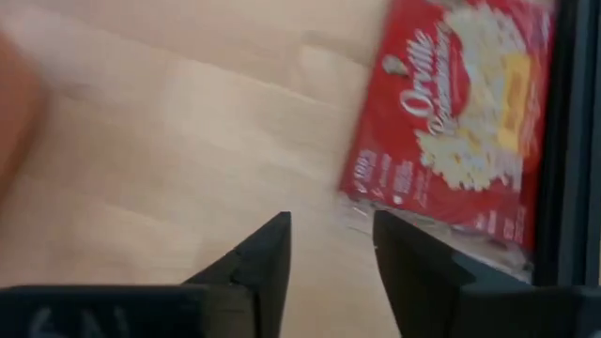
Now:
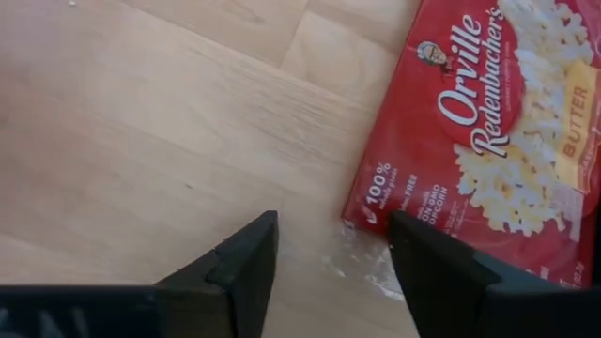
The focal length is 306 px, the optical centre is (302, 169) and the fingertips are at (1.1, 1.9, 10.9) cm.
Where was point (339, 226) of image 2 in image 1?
[338, 195]
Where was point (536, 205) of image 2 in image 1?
[483, 167]
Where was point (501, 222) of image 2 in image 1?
[458, 182]
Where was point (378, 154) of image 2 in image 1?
[360, 143]
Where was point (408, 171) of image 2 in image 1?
[383, 153]
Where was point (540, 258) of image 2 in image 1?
[489, 206]
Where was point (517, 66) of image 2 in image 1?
[463, 65]
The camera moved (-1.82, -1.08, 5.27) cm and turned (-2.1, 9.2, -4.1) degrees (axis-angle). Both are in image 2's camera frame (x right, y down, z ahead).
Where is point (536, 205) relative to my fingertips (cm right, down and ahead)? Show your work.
In image 1: (483, 167)
Lens distortion: small
Corrected for the turn = (483, 167) rotated by (2.1, -9.2, 4.1) degrees = (422, 167)
Parallax in x = 422 - 536 = -114 px
Pixels from centre = 422 - 302 = 120 px
Depth = (focal length * move right - pixels from centre * move ahead) / parallax = (306 * (-1.82) - 120 * 5.27) / (-114) = (-556.92 - 632.4) / (-114) = -1189.32 / (-114) = 10.4 cm
Right of the camera = (x - centre x) * depth / focal length = (536 - 302) * 10.4 / 306 = 8.0 cm
Down from the camera = (y - centre y) * depth / focal length = (205 - 169) * 10.4 / 306 = 1.2 cm
Offset = (right, down, depth) - fingertips = (8.0, 1.2, 10.4) - (1.1, 1.9, 10.9) = (6.9, -0.7, -0.5) cm
If I closed now, would that point be between the fingertips? no
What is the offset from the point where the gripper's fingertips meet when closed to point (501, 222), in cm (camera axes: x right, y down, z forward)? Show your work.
In image 1: (458, 182)
Lens distortion: small
Corrected for the turn = (458, 182) rotated by (2.1, -9.2, 4.1) degrees = (399, 179)
Parallax in x = 399 - 501 = -102 px
Pixels from centre = 399 - 302 = 97 px
Depth = (focal length * move right - pixels from centre * move ahead) / parallax = (306 * (-1.82) - 97 * 5.27) / (-102) = (-556.92 - 511.19) / (-102) = -1068.11 / (-102) = 10.5 cm
Right of the camera = (x - centre x) * depth / focal length = (501 - 302) * 10.5 / 306 = 6.8 cm
Down from the camera = (y - centre y) * depth / focal length = (222 - 169) * 10.5 / 306 = 1.8 cm
Offset = (right, down, depth) - fingertips = (6.8, 1.8, 10.5) - (1.1, 1.9, 10.9) = (5.7, -0.1, -0.4) cm
If I closed now, would that point be between the fingertips? no
